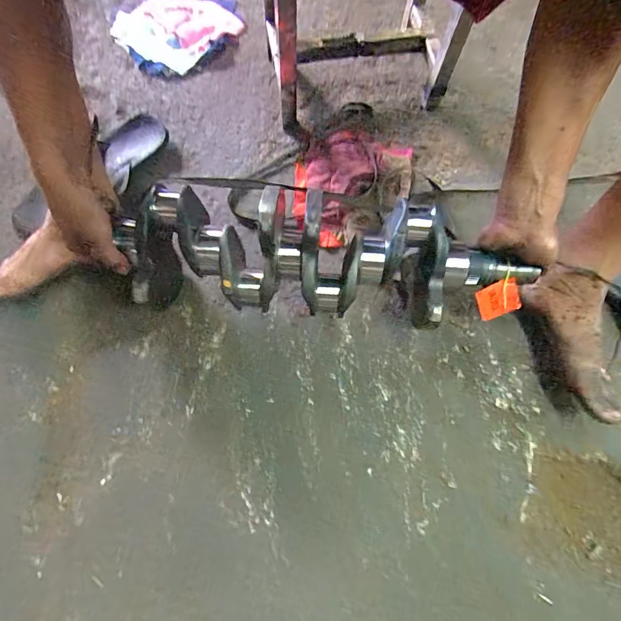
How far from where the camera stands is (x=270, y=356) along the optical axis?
22.15 inches

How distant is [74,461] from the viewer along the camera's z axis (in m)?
0.517

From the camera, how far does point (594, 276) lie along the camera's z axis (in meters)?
0.485

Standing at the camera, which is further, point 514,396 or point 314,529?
point 514,396

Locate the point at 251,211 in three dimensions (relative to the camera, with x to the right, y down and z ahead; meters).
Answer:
(-0.097, -0.161, 0.645)

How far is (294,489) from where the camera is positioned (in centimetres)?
50.9

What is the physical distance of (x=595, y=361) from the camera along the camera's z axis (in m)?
0.497

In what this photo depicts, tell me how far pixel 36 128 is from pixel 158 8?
570mm

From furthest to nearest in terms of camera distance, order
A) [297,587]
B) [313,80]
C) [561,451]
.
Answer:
[313,80] → [561,451] → [297,587]

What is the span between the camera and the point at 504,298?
497 millimetres

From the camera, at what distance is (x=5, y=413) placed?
53.7cm

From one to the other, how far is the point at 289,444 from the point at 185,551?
178mm

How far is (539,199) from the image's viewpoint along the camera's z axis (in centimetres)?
39.4

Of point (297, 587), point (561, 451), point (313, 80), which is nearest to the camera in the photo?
point (297, 587)

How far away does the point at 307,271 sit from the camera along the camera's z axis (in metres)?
0.477

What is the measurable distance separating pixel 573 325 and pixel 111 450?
625 millimetres

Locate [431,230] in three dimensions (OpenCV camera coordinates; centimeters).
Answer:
(14.3, -9.5, 46.7)

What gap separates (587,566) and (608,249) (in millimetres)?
398

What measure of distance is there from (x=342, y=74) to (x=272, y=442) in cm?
66.7

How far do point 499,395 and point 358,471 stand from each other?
0.739ft

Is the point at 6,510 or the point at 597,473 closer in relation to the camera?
the point at 6,510

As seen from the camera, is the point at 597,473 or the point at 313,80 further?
the point at 313,80

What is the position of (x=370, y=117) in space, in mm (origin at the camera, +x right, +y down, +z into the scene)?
(106, -342, 701)
